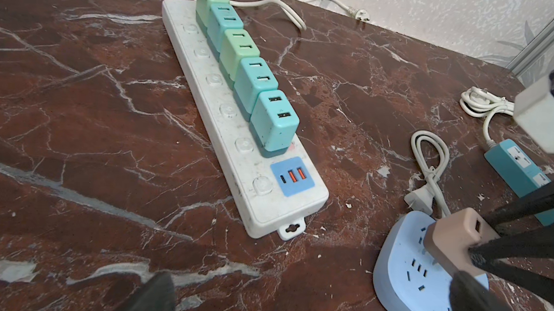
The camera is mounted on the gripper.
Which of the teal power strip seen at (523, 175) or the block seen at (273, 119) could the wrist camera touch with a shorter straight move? the block
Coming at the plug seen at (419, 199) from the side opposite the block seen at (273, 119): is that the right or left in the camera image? right
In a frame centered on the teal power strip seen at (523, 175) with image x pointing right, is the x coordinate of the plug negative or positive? negative
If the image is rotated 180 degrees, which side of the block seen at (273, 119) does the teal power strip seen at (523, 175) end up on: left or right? left
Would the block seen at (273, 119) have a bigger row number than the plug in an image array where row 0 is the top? no
